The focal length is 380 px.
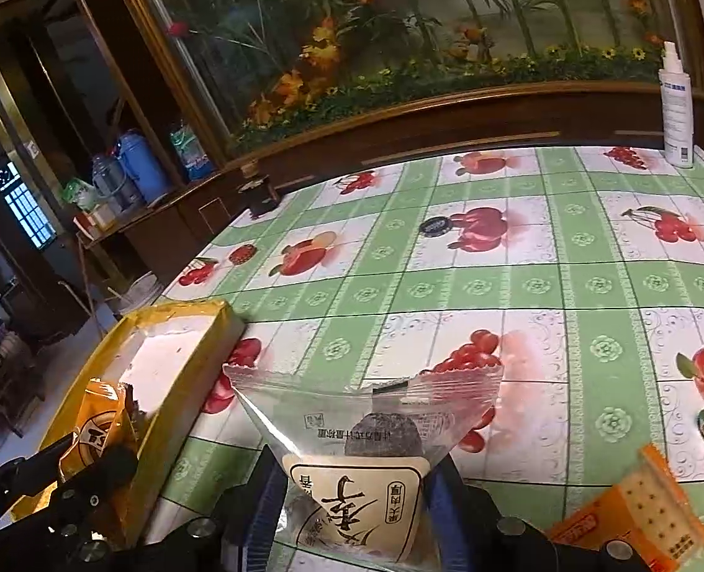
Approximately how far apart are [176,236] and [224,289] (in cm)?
122.6

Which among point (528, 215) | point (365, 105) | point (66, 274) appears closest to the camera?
point (528, 215)

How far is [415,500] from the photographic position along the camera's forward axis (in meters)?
0.095

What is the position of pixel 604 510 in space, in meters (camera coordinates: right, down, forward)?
(0.113, 0.092, 0.119)

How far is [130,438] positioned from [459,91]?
1239mm

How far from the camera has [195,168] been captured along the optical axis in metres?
1.482

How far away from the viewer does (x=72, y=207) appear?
1.691 meters

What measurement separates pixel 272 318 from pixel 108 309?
2.527 meters

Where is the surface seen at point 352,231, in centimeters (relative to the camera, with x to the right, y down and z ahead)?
(0.1, -6.7, 46.2)

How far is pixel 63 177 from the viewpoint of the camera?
1618mm

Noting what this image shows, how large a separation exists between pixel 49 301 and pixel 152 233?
7.780ft

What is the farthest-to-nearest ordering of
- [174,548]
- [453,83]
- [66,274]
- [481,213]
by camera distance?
[66,274]
[453,83]
[481,213]
[174,548]

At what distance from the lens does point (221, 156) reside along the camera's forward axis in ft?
4.698

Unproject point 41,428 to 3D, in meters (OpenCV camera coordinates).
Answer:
(-2.249, 0.890, 1.926)

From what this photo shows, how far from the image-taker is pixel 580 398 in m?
0.190

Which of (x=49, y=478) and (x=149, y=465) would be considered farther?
(x=149, y=465)

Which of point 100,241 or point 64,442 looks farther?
point 100,241

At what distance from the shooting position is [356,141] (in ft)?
4.058

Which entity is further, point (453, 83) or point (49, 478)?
point (453, 83)

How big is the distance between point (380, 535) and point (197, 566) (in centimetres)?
5.7

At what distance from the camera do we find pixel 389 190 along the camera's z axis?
20.87 inches

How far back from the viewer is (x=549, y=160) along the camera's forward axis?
17.79 inches

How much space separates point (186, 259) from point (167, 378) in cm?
137.8
